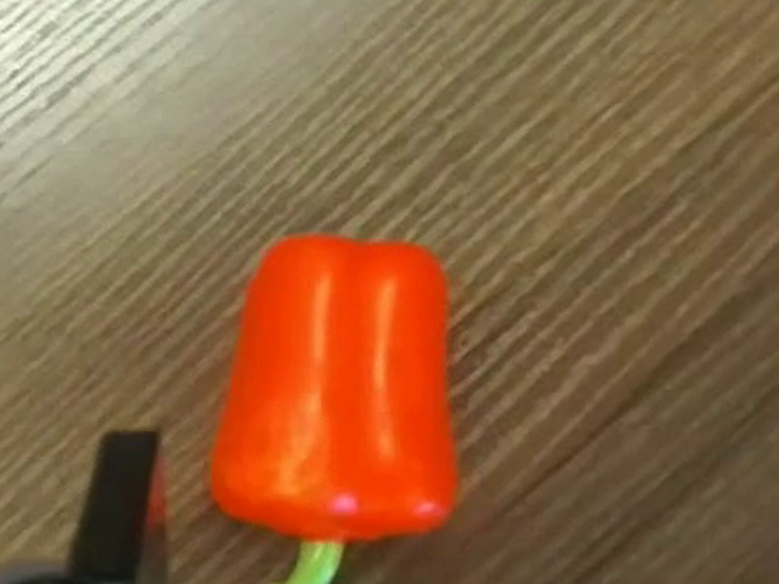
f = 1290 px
<question>How wide is the pepper located at 339,397 where the fingers would close on it (cm)?</question>
<answer>5cm</answer>
<question>Along whichever side is longest, how long is the pepper located at 339,397 (cm)?</question>
<answer>7cm</answer>
